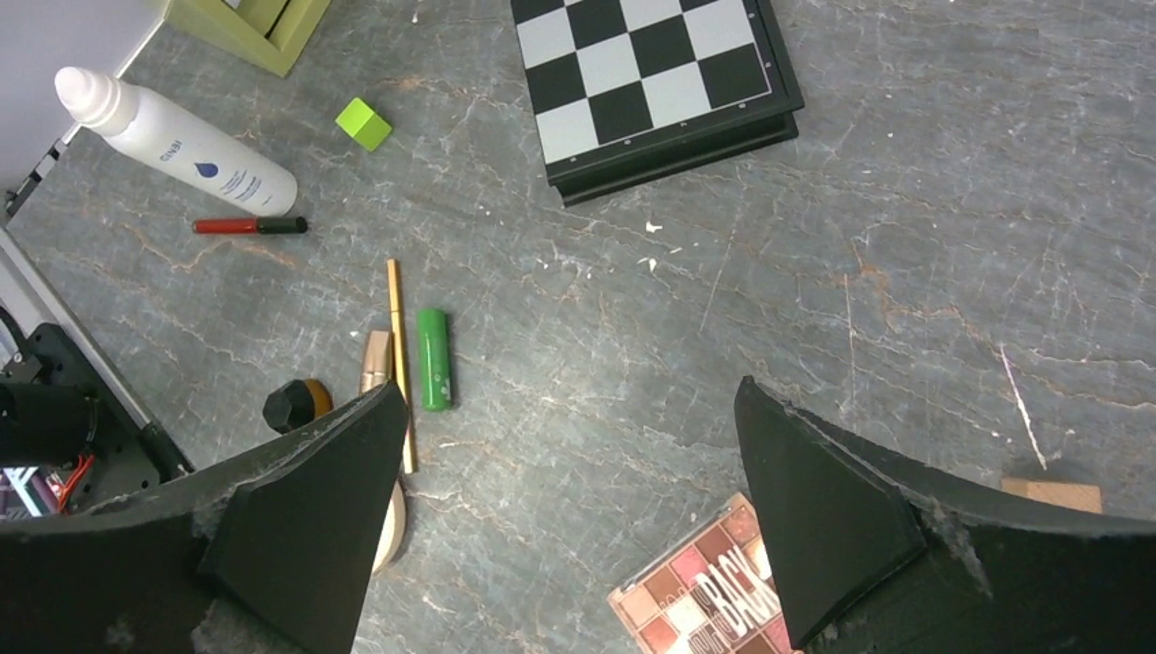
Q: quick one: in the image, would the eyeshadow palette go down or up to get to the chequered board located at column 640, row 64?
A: Up
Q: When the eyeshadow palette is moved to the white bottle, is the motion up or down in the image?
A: Up
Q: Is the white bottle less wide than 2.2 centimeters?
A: No
